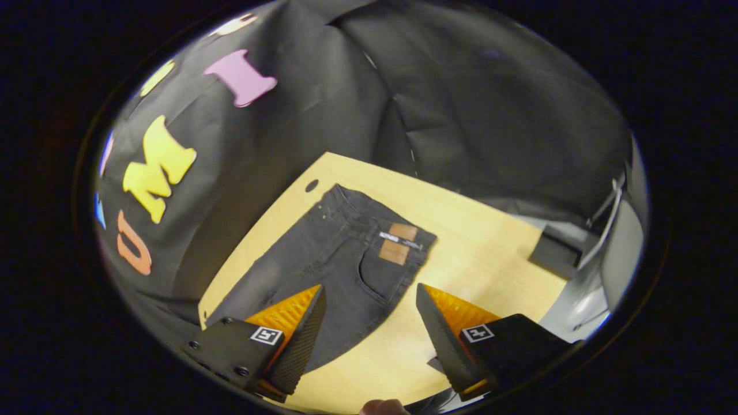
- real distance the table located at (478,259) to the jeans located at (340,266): 21.3 cm
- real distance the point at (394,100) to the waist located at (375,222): 68.5 cm
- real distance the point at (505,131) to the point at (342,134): 65.8 cm
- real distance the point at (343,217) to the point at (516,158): 78.3 cm
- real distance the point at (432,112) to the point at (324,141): 47.1 cm
